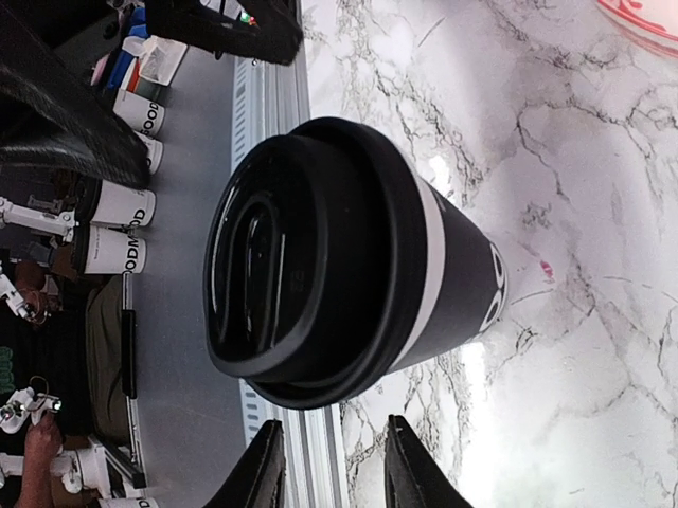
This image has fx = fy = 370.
1. Let me know the depth of point (x=188, y=24). Tell me briefly.
11.1 cm or so.
2. Along the viewing direction, how far away is point (x=494, y=345)? Answer in a sentence.
It's roughly 16.8 cm from the lens.
3. Which lies at the greater depth: point (x=212, y=182) or the cup at (x=350, y=265)? Tell me briefly.
point (x=212, y=182)
4. Which of point (x=67, y=430) or point (x=71, y=64) is the shorter distance from the camera? Answer in a sentence.
Point (x=71, y=64) is nearer.
5. please estimate depth for point (x=320, y=438)
Answer in a sentence.
It's roughly 24.3 cm from the lens.
6. Give me the depth of point (x=192, y=54). Answer in a sentence.
That's 57.3 cm.
7. Measure the straight-line distance from the cup at (x=350, y=265) to point (x=192, y=54). Tell me briefly.
Roughly 66.7 cm in a straight line.
